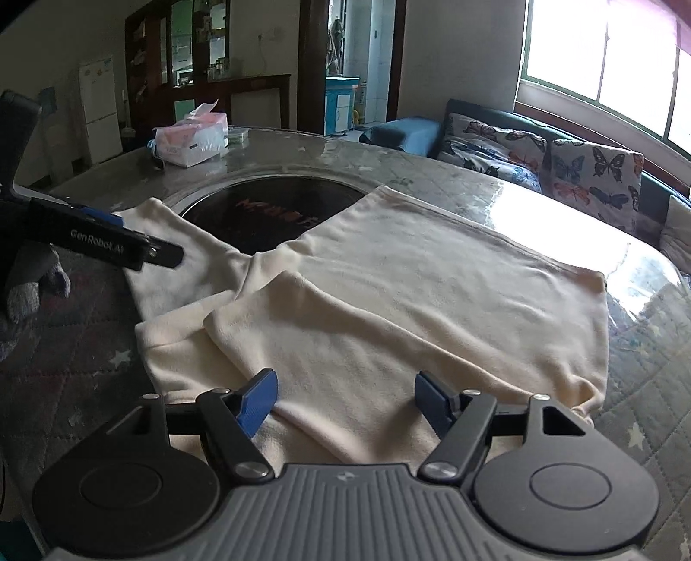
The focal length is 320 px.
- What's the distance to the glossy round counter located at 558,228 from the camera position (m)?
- 0.355 m
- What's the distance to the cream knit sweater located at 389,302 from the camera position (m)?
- 0.219 m
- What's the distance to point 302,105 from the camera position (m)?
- 2.193 m
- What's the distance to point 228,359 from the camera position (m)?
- 0.173 m
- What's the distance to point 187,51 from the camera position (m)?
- 2.946 m
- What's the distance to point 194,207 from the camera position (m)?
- 0.349 m
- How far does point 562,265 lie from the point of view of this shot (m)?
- 0.269 m
